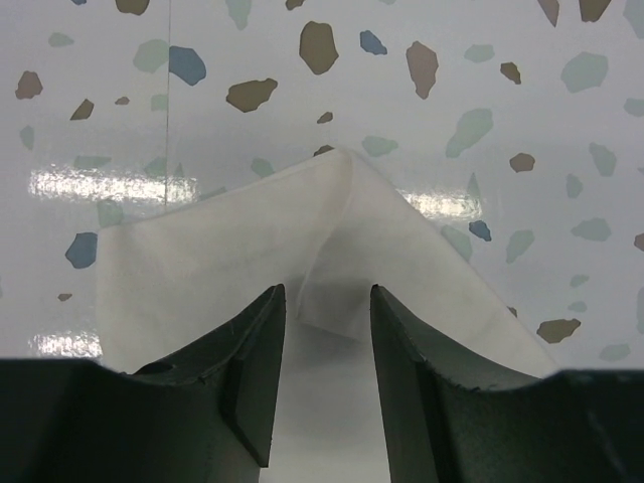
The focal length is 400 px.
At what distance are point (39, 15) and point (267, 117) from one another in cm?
8.8

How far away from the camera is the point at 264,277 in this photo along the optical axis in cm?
15.9

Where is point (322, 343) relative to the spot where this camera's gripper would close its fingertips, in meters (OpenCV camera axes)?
(-0.002, 0.022, 0.015)

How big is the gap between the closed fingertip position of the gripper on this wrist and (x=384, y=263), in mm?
28

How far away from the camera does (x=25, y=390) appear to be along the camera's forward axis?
1.27 inches

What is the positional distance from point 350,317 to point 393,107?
0.281 feet

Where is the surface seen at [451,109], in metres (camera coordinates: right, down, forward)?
(0.048, -0.055, 0.155)

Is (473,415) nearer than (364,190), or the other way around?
(473,415)

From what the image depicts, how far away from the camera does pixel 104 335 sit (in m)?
0.16

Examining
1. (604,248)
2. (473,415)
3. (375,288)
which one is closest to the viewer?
(473,415)

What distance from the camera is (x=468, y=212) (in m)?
0.16

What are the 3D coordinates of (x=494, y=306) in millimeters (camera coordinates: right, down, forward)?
(69, 25, 166)

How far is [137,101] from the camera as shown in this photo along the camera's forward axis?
5.78 inches

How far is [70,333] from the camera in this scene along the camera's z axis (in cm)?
15.7

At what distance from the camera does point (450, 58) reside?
15.2 centimetres

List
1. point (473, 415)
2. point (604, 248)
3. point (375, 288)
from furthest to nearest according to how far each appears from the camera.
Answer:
point (604, 248) > point (375, 288) > point (473, 415)

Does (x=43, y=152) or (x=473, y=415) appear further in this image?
(x=43, y=152)

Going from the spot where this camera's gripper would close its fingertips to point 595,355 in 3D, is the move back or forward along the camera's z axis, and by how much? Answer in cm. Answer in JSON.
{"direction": "forward", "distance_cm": 2.4}

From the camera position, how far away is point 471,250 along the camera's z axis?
16.3cm

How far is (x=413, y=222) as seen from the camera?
0.16 meters

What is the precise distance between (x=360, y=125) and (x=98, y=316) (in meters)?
0.13

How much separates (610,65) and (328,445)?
0.20m

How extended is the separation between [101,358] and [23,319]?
1.31 inches

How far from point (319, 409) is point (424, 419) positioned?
0.372 feet

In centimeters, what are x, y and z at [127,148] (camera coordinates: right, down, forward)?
(-7.7, -3.8, 14.9)

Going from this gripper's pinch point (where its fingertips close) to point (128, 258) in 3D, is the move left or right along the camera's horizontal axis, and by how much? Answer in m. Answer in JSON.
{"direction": "left", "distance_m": 0.078}

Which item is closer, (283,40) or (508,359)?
(283,40)
